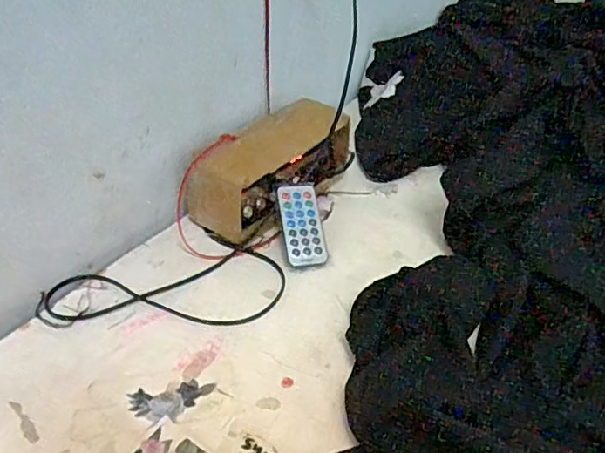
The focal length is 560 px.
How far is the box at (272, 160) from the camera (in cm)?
59.0
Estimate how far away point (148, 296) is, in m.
0.510
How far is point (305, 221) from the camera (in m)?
0.545
